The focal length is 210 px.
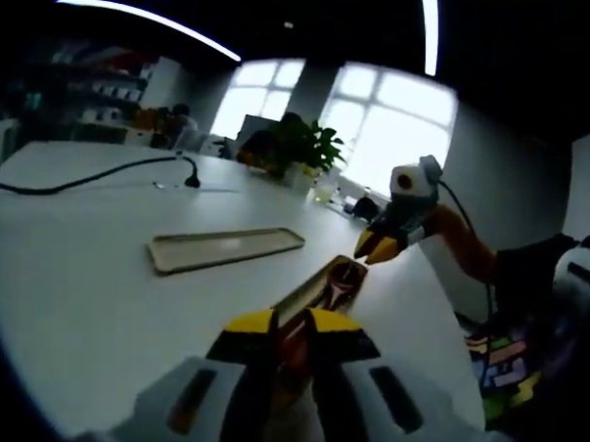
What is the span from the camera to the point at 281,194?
0.74m

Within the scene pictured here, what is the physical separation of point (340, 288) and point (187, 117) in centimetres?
267.1

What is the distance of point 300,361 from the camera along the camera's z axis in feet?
0.39

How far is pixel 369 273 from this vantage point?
32.7 centimetres

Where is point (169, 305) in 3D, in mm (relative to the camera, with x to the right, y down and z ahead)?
(-92, 63, 121)

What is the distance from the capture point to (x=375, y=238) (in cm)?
27.5

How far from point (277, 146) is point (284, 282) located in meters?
0.91

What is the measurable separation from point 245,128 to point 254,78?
1349mm

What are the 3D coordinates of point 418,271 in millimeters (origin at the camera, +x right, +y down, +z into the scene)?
(317, 129, 446)

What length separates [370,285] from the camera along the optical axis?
0.29m

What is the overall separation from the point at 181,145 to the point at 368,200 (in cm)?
225.6

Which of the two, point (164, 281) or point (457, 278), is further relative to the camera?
point (457, 278)

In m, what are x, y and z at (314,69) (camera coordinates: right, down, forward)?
(0.309, -2.344, 2.536)

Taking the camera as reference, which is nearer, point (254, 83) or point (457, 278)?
point (457, 278)

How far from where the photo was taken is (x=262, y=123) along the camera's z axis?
2623mm

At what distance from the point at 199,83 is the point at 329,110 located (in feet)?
11.78

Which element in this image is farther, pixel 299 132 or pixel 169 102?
pixel 169 102

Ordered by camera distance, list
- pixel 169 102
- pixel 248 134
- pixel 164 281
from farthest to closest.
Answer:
1. pixel 169 102
2. pixel 248 134
3. pixel 164 281

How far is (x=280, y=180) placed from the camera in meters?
1.08

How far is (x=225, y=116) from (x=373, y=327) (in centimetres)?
418.2

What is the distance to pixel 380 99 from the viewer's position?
7.178 feet

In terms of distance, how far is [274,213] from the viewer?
46.0cm

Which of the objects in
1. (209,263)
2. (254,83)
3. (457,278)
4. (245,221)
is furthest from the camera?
(254,83)
